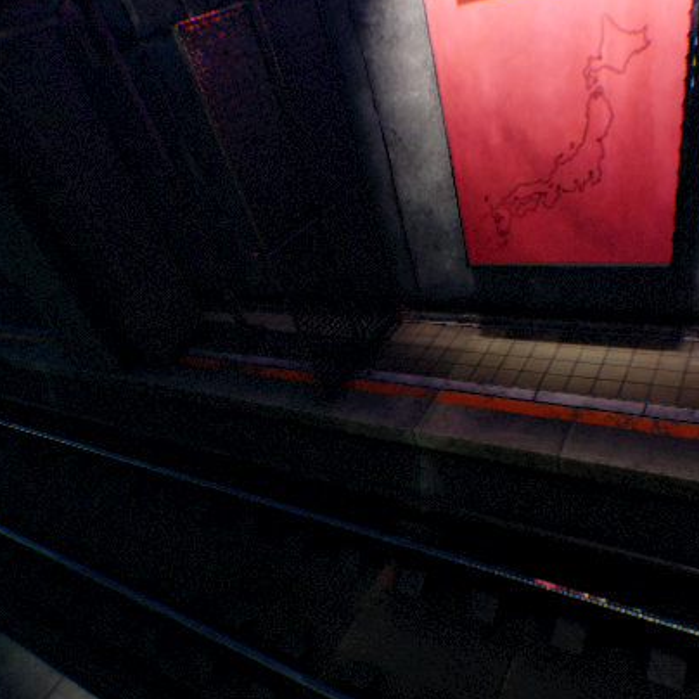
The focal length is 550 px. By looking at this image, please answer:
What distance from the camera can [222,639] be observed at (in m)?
6.57

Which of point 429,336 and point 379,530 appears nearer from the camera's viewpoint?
point 379,530

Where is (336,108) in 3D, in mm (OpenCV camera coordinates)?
(-117, -3260, 8276)

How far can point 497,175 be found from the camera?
7.11 meters

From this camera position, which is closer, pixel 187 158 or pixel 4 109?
pixel 4 109

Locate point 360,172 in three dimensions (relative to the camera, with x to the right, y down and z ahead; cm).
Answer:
(23, -259, 883)

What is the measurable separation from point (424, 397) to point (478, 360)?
3.50ft

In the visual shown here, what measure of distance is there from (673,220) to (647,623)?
14.7 feet

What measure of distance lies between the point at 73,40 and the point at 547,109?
849 cm

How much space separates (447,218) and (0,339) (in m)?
12.4

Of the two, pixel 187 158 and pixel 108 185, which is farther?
pixel 187 158

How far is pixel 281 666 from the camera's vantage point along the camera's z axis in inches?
237

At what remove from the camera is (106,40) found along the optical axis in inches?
330

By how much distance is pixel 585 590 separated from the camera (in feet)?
19.2

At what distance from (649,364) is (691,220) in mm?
1824

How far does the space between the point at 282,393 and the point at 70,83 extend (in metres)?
5.75

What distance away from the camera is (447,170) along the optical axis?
8217mm

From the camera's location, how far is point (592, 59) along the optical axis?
19.4 ft

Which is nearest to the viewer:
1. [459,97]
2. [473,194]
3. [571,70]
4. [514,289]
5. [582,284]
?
[571,70]

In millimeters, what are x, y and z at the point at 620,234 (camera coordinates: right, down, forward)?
(3283, -1342, 6643)

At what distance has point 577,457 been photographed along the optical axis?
620 cm

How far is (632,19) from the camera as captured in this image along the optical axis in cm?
555

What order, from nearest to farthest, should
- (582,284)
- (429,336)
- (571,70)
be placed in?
1. (571,70)
2. (582,284)
3. (429,336)
